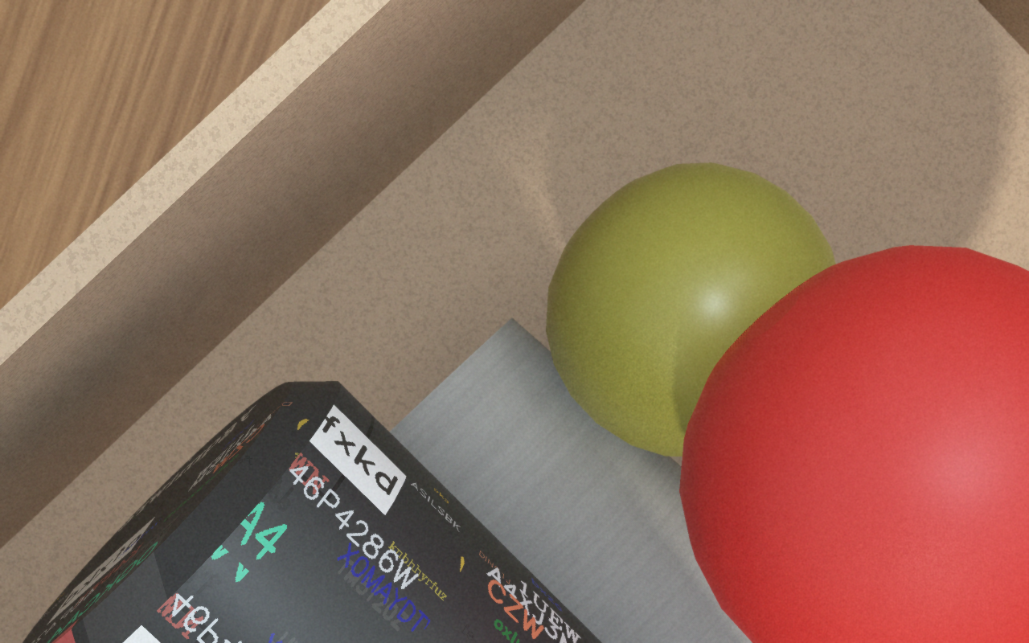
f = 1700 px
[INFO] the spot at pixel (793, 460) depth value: 10.5 inches.
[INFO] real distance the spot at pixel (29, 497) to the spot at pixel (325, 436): 5.0 inches.
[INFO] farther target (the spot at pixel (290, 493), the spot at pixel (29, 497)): The spot at pixel (29, 497).
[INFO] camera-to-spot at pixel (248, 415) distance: 12.2 inches.
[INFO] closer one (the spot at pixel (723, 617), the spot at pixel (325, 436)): The spot at pixel (325, 436).
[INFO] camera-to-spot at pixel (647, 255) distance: 12.9 inches.
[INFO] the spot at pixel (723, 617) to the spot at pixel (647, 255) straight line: 3.1 inches.
